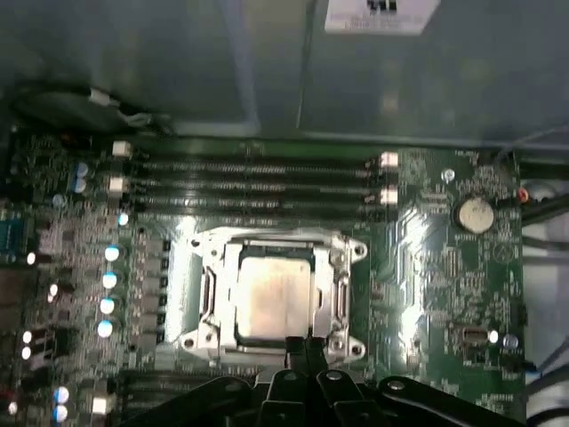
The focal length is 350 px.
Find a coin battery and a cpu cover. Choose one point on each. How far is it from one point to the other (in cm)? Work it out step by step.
Coin battery: at (473, 214), depth ≈ 20.0 cm
Cpu cover: at (337, 289), depth ≈ 19.5 cm
Offset across the image ≈ 8.9 cm
Depth offset = 20.0 − 19.5 = 0.5 cm
Total distance = √(offset across the image² + depth offset²) = √(8.9² + 0.5²) = 8.9 cm
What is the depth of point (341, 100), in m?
0.160
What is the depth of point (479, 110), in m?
0.161
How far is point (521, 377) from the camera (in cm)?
19.6
